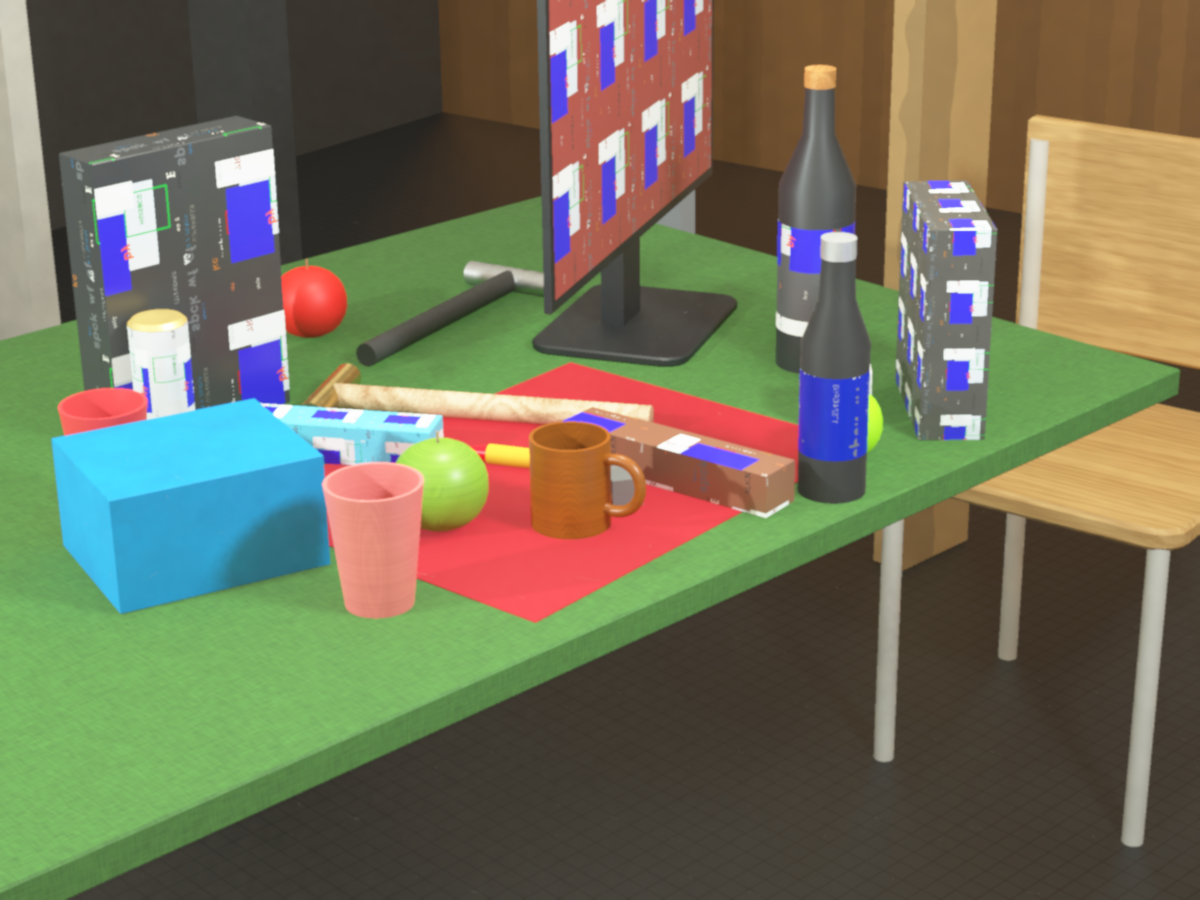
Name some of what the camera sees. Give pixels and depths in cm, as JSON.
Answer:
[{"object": "can", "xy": [161, 361], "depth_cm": 198.7}, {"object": "mug", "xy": [576, 480], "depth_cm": 184.4}]

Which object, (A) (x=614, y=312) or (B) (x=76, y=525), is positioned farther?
(A) (x=614, y=312)

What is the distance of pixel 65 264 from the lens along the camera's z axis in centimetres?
540.2

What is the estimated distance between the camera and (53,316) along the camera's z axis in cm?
366.8

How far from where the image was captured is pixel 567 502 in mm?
1851

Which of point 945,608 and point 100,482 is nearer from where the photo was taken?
point 100,482

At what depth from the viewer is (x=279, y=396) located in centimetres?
216.1

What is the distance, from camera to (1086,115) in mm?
5515

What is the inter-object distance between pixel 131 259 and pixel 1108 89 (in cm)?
390.5

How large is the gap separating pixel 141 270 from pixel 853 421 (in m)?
0.66

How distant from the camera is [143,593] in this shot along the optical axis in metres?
1.75

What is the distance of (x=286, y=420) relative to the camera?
2.02 meters

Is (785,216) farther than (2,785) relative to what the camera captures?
Yes

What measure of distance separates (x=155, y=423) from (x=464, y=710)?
407 mm

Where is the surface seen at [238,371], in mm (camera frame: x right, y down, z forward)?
(-344, -75, 2118)

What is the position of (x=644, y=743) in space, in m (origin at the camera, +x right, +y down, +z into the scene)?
(0.064, 0.424, 3.219)

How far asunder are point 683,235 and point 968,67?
100.5cm

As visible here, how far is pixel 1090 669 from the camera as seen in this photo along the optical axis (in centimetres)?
341.2
